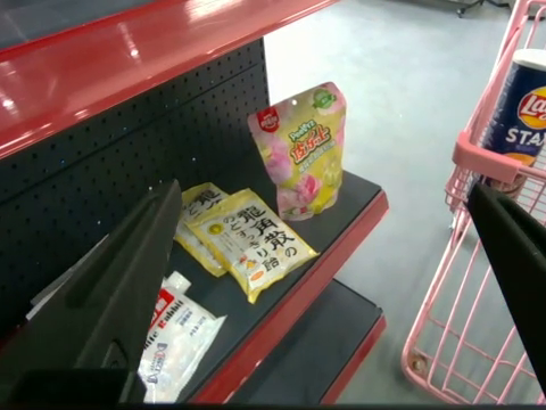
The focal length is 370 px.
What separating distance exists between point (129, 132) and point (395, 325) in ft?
2.75

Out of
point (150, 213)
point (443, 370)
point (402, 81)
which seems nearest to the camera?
point (150, 213)

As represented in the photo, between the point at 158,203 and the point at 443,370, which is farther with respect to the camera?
the point at 443,370

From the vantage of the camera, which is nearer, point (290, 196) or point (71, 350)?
point (71, 350)

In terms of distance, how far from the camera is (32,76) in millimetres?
189

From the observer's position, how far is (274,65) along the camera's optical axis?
2.40 meters

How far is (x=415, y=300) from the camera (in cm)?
107.5

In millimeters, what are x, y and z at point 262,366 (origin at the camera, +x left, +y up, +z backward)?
(24, -373, -857)

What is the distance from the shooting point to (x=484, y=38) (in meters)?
2.51

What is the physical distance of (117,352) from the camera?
0.09 m

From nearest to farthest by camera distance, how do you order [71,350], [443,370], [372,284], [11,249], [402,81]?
[71,350], [11,249], [443,370], [372,284], [402,81]

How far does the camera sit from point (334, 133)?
619 mm

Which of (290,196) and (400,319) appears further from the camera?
(400,319)

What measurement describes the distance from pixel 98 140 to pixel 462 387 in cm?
95.3

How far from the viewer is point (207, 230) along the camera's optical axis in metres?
0.62

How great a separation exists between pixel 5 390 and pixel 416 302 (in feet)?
3.74

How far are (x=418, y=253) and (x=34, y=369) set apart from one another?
1254mm

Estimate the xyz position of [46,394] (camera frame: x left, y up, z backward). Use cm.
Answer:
(3.8, -3.2, -6.4)

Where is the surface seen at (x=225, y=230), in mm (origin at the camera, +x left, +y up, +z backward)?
(76, -43, -620)

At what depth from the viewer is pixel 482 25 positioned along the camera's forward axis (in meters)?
2.67

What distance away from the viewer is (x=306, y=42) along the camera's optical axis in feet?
8.65

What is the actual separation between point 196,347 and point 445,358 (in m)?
0.73

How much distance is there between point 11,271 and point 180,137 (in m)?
0.33
